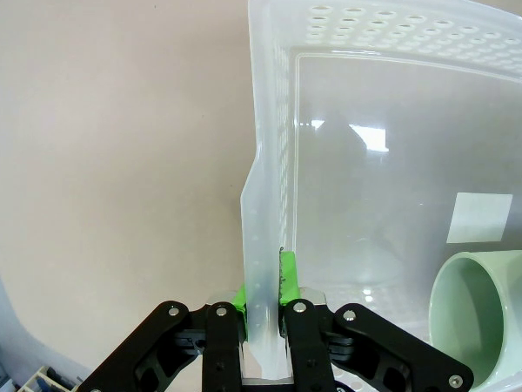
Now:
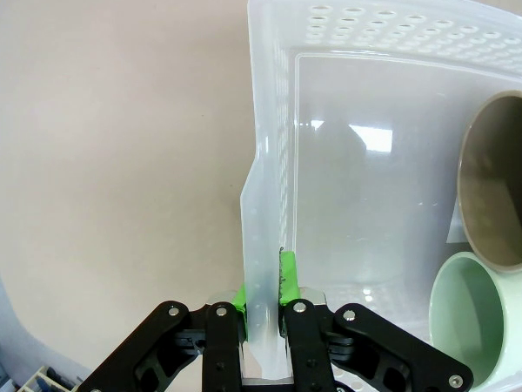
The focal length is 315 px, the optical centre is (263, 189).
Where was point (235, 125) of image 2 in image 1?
[235, 126]
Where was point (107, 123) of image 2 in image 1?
[107, 123]
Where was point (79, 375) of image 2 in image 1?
[79, 374]
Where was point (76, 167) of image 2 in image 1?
[76, 167]
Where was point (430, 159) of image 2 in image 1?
[430, 160]
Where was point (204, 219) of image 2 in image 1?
[204, 219]
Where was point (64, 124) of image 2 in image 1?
[65, 124]
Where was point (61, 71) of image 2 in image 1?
[61, 72]
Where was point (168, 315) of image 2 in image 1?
on the gripper
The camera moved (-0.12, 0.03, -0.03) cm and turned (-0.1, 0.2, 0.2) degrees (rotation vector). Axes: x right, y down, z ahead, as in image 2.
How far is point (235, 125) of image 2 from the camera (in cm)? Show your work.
In image 1: (235, 126)
Lens distortion: small
With the camera's turn undone = (235, 126) rotated by (0.1, -0.2, -0.2) degrees = (234, 126)
Parallax in x = 234 − 235 = -1 px, too small to triangulate
Depth ≈ 21.3 cm
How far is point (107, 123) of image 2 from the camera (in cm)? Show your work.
In image 1: (107, 123)
Lens distortion: too large to triangulate
Depth ≈ 23.5 cm
